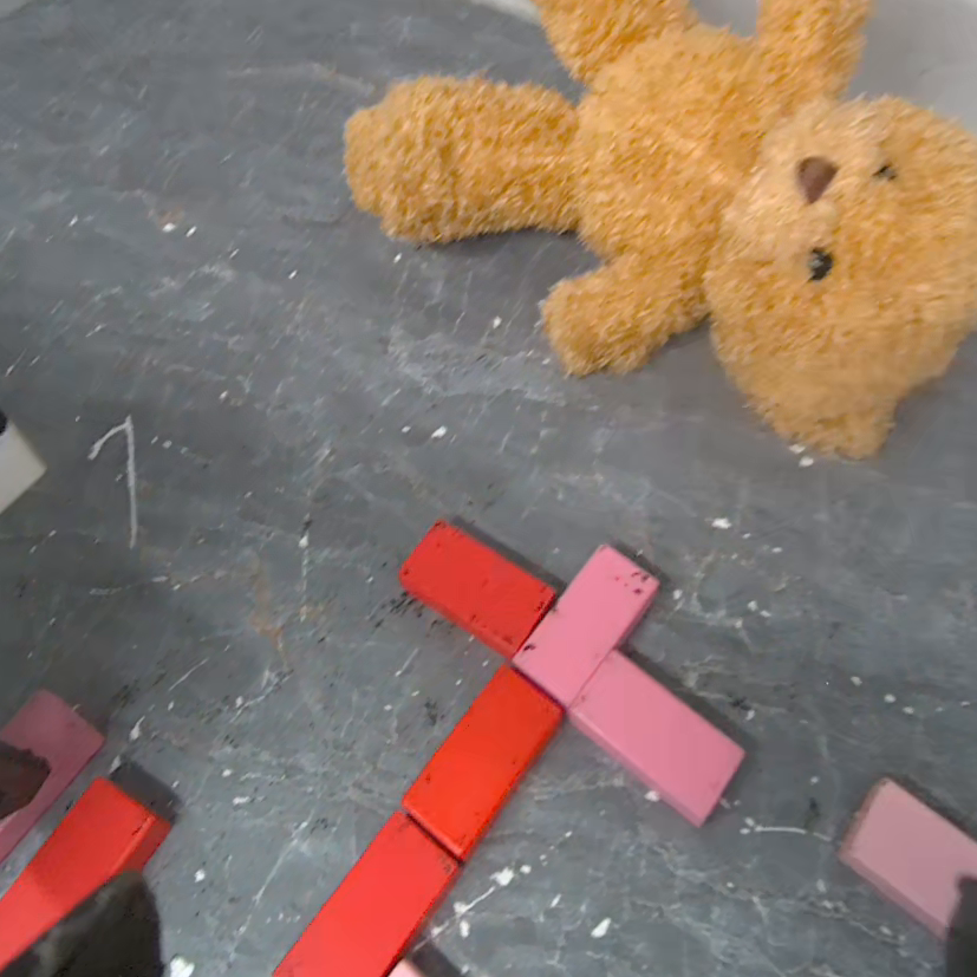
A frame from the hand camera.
How wide should I open the fingers to get around the light pink block at pixel (671,747)? Roughly is fine.
0.03 m
Next: overall length of the light pink block at pixel (671,747).
[A] 0.01 m
[B] 0.06 m
[C] 0.13 m
[D] 0.03 m
B
